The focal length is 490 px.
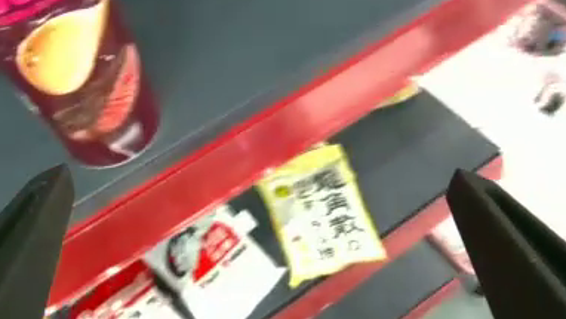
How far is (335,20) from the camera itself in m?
0.32

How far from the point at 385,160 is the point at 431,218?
0.11 m

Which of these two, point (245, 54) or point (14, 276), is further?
point (245, 54)

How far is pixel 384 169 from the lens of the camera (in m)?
0.75

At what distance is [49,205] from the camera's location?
0.10m

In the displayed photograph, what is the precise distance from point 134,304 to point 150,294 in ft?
0.08

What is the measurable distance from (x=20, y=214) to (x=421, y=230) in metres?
0.69

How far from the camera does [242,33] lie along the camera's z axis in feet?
1.07

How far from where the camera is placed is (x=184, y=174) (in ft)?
0.91

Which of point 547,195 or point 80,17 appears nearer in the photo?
point 80,17

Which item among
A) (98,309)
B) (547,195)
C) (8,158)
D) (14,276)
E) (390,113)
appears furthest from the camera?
(547,195)

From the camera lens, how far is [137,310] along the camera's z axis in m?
0.60

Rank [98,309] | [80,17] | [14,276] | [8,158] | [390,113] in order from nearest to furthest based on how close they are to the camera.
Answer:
[14,276], [80,17], [8,158], [98,309], [390,113]

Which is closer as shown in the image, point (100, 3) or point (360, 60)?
point (100, 3)

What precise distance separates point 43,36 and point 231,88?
122mm

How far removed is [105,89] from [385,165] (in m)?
0.58

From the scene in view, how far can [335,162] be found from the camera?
734 millimetres

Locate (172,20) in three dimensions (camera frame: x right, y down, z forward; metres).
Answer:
(-0.078, -0.096, 0.341)

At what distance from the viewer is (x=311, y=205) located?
0.69 m

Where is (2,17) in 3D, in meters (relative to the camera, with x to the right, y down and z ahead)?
(-0.111, -0.056, 0.185)

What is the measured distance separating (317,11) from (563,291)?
0.27m

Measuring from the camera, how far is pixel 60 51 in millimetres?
203

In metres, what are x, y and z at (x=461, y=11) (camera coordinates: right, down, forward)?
(0.114, -0.095, 0.341)
